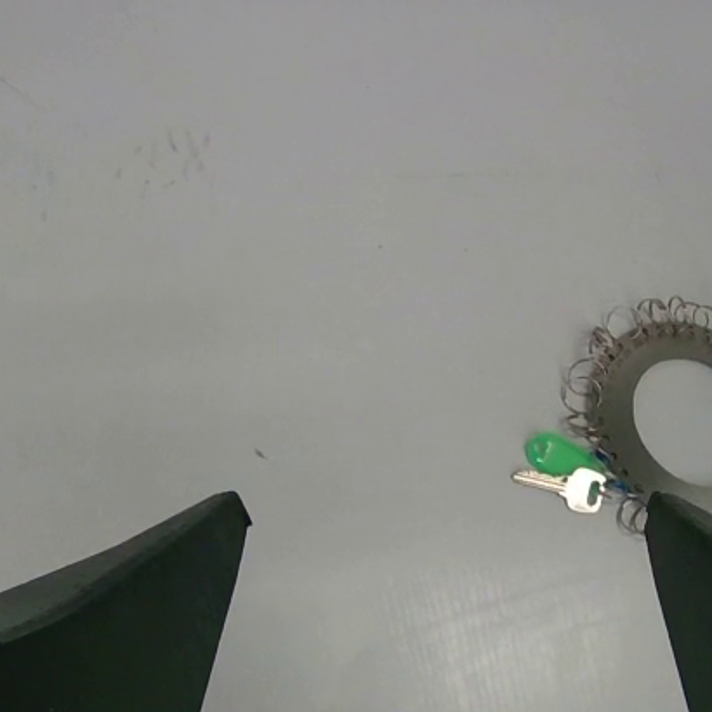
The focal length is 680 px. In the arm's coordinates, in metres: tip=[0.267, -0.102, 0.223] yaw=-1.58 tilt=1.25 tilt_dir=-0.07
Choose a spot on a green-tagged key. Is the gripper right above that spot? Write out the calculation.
Green-tagged key: pixel (553, 452)
Going straight down, the gripper lands at: (365, 604)
Error right in the image: about 0.102 m
Error up in the image: about 0.086 m
Image right, in the arm's axes = (cos(yaw), sin(yaw)) = (cos(-1.58), sin(-1.58)) = (-0.009, -1.000)
Image up, in the arm's axes = (-sin(yaw), cos(yaw)) = (1.000, -0.009)
Move = error right * image right + error up * image up = 0.102 * (-0.009, -1.000) + 0.086 * (1.000, -0.009) = (0.085, -0.103) m
Goal = tip + move = (0.267, -0.102) + (0.085, -0.103) = (0.352, -0.205) m
Distance to move = sqrt(0.085^2 + (-0.103)^2) = 0.134 m
Lined up (within 0.02 m)? 0.134 >= 0.02, so no
